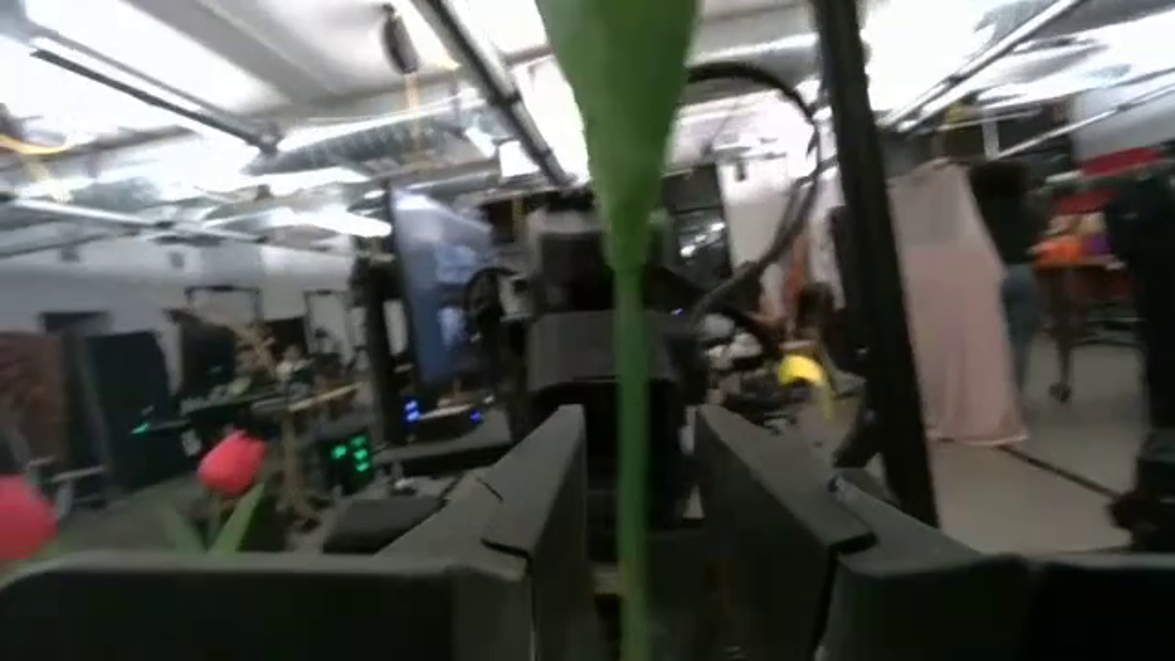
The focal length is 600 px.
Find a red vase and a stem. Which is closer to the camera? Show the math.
Red vase: at (230, 465), depth ≈ 46.2 cm
Stem: at (637, 458), depth ≈ 12.1 cm
Comparison: 12.1 < 46.2
Answer: stem
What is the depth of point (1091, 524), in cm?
248.1
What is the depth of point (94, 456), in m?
4.147
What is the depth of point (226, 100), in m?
4.030
